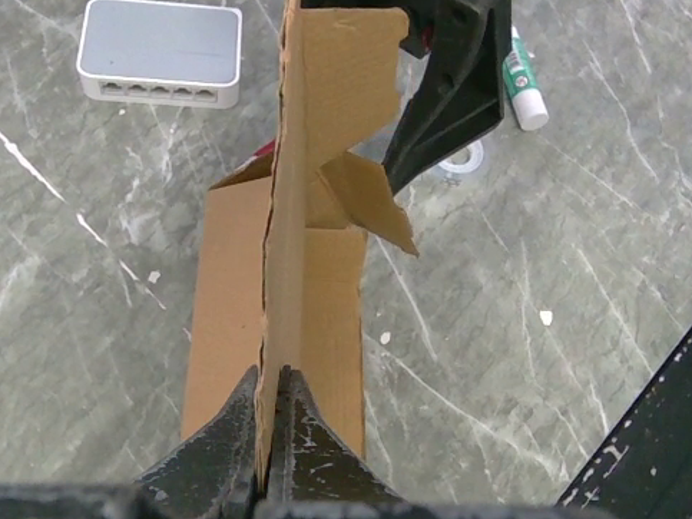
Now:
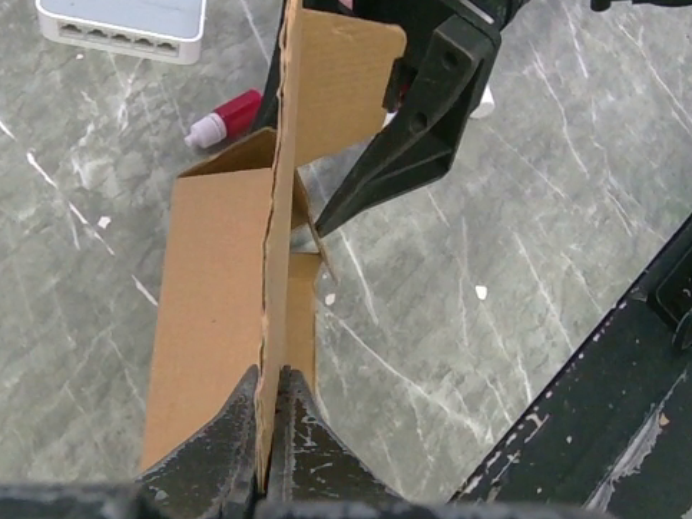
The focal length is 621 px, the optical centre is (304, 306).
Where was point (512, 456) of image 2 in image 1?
[590, 493]
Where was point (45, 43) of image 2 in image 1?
[88, 103]
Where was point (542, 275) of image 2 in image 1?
[612, 294]
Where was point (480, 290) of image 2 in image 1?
[545, 315]
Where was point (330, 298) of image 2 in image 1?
[385, 337]
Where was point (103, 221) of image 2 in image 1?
[153, 276]
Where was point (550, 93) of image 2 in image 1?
[610, 94]
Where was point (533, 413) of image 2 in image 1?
[611, 445]
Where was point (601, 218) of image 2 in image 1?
[675, 225]
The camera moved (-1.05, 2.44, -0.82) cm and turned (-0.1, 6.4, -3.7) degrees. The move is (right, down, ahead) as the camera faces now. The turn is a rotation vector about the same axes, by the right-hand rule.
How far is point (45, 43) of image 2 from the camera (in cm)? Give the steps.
Same point in image 1: (88, 103)
Lens distortion: small
With the camera's turn undone = (88, 103) rotated by (0.1, -6.4, 3.7) degrees = (21, 76)
Parallax in y = 76 - 43 = 33 px
Pixels from centre = 76 - 306 = -230 px
Depth = (focal length * move down - pixels from centre * move ahead) / parallax = (621 * 2.44 - (-230) * (-0.82)) / 33 = (1515.24 - 188.6) / 33 = 1326.64 / 33 = 40.2 cm
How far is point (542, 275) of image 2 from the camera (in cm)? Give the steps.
Same point in image 1: (612, 294)
Lens distortion: small
With the camera's turn undone = (612, 294) rotated by (0.1, -6.4, 3.7) degrees = (530, 310)
Parallax in y = 310 - 275 = 35 px
Pixels from centre = 310 - 306 = 4 px
Depth = (focal length * move down - pixels from centre * move ahead) / parallax = (621 * 2.44 - 4 * (-0.82)) / 35 = (1515.24 - (-3.28)) / 35 = 1518.52 / 35 = 43.4 cm
